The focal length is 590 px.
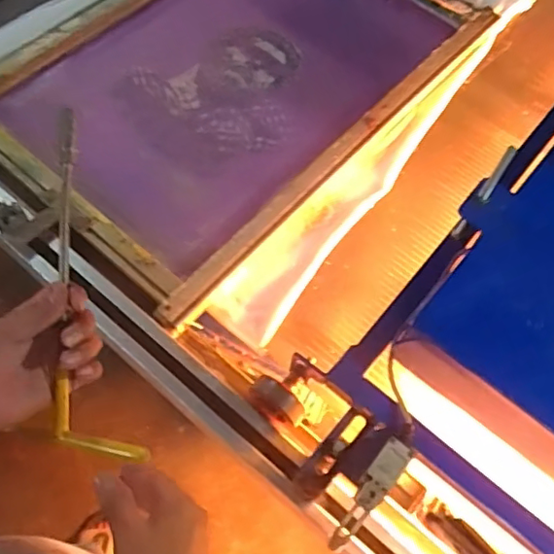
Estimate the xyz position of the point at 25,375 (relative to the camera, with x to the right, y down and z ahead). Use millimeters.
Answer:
(-212, 83, 507)

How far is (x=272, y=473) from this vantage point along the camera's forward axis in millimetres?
661

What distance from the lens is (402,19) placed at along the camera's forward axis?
1041 millimetres

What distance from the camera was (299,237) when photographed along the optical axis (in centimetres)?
81.4

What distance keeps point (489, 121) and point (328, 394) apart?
0.532 m

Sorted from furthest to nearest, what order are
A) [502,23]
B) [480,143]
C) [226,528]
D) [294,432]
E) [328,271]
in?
[226,528] > [502,23] > [480,143] > [328,271] > [294,432]

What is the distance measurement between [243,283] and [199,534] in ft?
1.207

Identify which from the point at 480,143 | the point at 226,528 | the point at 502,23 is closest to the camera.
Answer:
the point at 480,143

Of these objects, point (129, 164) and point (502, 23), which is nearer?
point (129, 164)

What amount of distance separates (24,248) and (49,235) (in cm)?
3.2

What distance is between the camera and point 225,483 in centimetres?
140.6

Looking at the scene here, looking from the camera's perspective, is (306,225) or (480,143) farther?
(480,143)

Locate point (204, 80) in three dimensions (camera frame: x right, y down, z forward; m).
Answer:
(-0.115, -0.316, 0.936)

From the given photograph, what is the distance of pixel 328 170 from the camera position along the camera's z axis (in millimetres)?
851

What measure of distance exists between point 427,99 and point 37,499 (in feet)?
2.564

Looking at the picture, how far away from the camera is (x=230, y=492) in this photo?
1405 mm

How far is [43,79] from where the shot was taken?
2.761 ft

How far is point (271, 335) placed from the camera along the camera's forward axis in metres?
0.760

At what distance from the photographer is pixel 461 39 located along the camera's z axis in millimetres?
986

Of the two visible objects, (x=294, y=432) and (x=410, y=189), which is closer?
(x=294, y=432)

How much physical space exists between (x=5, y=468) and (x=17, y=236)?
0.341 meters

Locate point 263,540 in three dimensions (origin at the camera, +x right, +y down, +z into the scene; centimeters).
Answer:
(-2.9, 60.7, 138.0)

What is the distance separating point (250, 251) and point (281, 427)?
0.238 m
